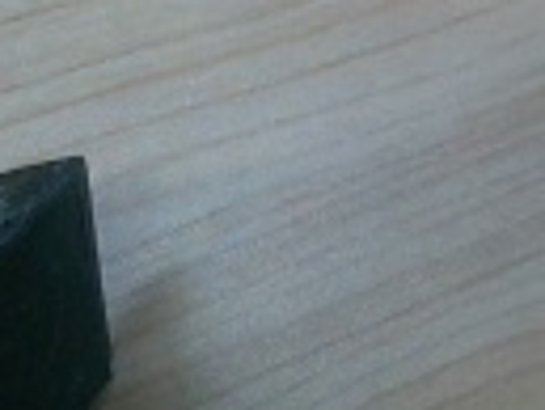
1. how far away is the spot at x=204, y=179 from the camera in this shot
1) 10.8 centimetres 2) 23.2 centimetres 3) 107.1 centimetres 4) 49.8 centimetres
1
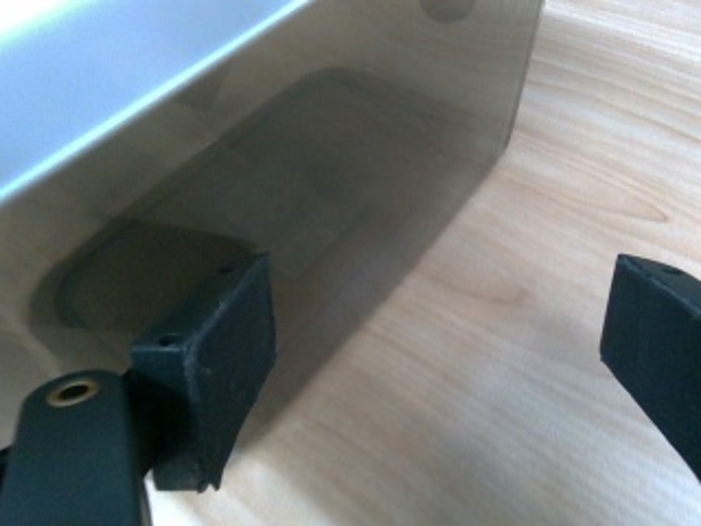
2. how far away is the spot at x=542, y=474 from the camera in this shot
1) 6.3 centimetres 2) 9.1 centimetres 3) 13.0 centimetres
3
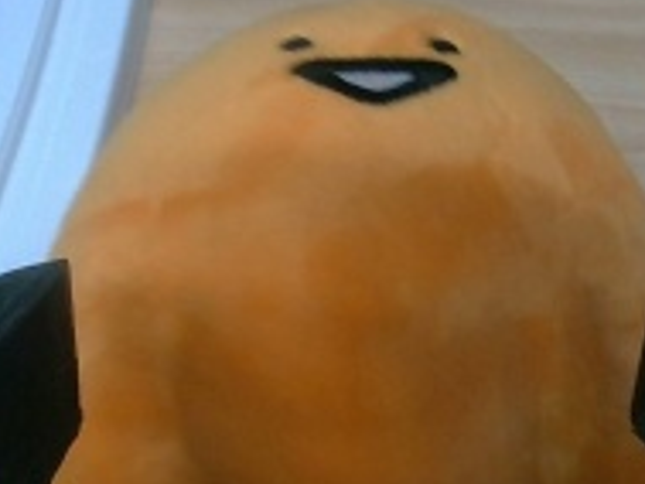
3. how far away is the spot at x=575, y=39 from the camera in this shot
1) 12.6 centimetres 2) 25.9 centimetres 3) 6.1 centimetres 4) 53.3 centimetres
2
